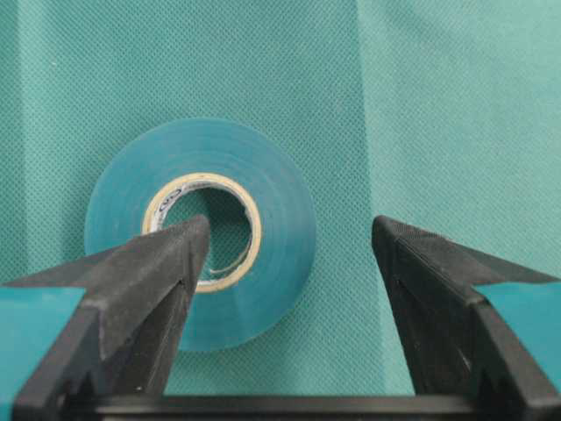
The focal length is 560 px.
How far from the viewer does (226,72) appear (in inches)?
7.73

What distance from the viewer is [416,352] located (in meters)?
0.130

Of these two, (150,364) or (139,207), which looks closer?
(150,364)

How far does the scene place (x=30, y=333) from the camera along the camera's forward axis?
0.090m

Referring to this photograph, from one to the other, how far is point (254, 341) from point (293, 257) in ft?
0.115

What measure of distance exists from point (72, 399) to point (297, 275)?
96 mm

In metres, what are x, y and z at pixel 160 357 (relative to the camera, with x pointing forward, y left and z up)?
(0.129, 0.026, -0.035)

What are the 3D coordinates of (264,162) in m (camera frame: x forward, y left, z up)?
(0.176, 0.002, 0.014)

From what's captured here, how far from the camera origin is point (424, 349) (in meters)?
0.129

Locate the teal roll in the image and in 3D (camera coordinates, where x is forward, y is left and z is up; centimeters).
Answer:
(285,230), at (17.5, -0.4, -0.7)

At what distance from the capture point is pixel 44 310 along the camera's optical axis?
9.2 centimetres

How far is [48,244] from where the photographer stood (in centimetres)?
18.8

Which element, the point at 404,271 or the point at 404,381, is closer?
the point at 404,271

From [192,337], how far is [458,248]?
0.085m

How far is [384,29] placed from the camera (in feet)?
0.655

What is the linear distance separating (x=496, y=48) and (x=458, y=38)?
1.4 centimetres

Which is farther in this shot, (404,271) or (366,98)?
(366,98)

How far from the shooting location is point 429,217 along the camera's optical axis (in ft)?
0.635
